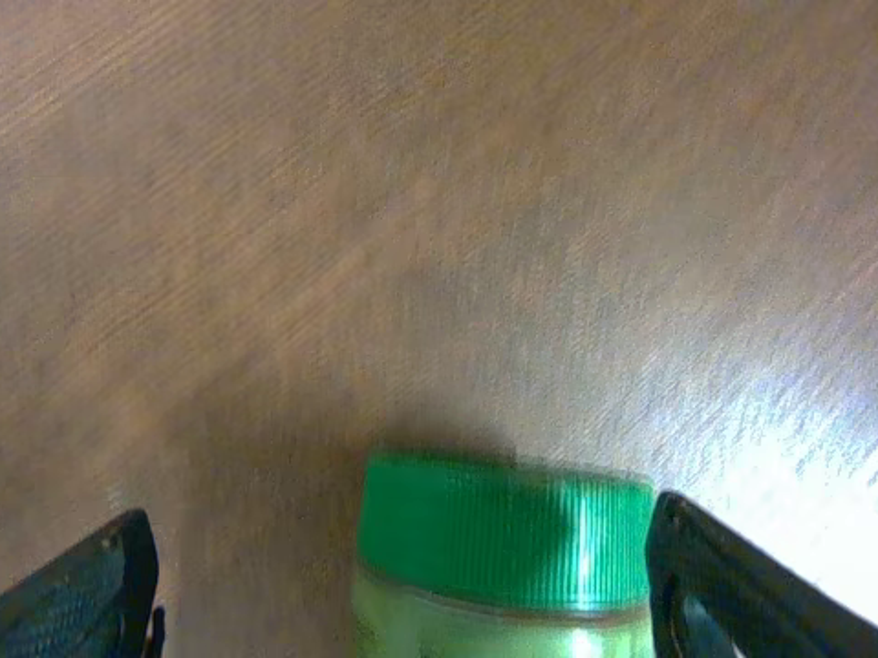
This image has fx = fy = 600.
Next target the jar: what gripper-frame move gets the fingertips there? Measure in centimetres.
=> The move is 2.5 centimeters to the right, 3.0 centimeters down and 2.0 centimeters forward.
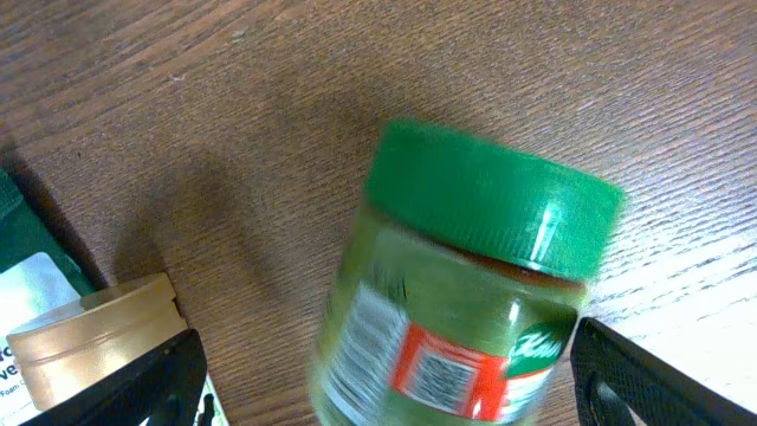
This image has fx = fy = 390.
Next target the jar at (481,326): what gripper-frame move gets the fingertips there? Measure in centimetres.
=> The move is 2.4 centimeters to the right, 1.1 centimeters up and 0.3 centimeters back.
